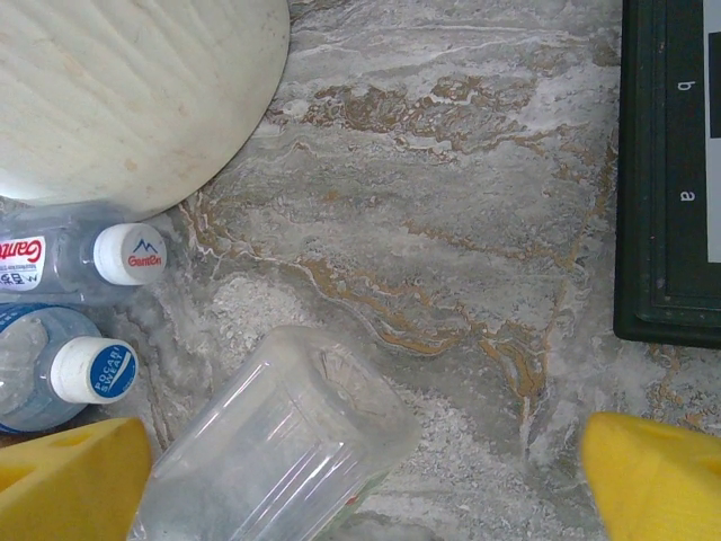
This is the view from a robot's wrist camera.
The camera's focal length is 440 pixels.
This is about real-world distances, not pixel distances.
[INFO] point (297, 77) / point (554, 293) distance: 190 millimetres
[INFO] greater camera distance (point (548, 462), point (297, 77)): point (297, 77)
[INFO] distance from camera to point (316, 452): 132 millimetres
[INFO] point (554, 293) depth: 177 millimetres
[INFO] point (652, 71) distance from viewpoint: 147 millimetres
[INFO] point (316, 452) / point (548, 462) distance: 89 millimetres
[INFO] depth of point (283, 90): 262 millimetres
